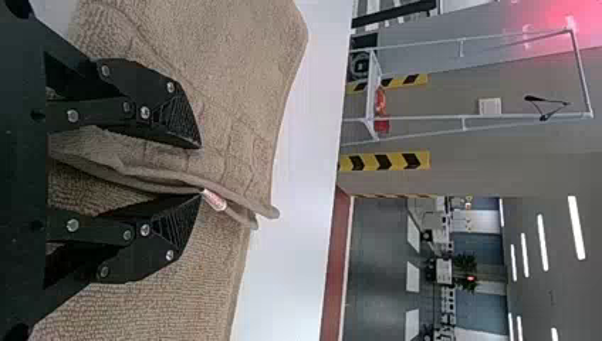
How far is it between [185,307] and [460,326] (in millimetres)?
14706

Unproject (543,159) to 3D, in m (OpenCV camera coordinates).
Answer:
(1.375, -0.054, 1.768)

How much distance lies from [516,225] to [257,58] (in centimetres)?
1227.7

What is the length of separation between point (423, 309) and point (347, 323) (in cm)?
621.9

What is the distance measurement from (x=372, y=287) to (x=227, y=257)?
405.6cm

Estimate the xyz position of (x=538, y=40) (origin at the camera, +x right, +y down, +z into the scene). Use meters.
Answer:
(1.491, -0.823, 1.952)

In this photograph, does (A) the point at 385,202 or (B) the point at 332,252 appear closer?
(B) the point at 332,252

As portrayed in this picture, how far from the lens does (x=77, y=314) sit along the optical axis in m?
0.148

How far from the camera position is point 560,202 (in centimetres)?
589.1

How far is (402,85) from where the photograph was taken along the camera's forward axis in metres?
2.278

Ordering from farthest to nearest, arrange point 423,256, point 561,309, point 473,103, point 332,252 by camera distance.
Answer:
point 423,256, point 561,309, point 332,252, point 473,103

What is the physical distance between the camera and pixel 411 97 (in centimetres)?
221.4

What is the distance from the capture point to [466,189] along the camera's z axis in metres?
2.371

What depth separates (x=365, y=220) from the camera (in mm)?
3684

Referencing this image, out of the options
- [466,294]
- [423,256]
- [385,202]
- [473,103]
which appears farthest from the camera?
[466,294]

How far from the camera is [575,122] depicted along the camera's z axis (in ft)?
5.612

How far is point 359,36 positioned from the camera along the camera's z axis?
8.778 feet

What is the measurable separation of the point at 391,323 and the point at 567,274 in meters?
3.676

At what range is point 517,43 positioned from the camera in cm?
191.8

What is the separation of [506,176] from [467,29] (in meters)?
1.097

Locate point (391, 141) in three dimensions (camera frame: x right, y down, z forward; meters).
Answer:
(0.595, -0.193, 2.146)

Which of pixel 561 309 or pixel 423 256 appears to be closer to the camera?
pixel 561 309
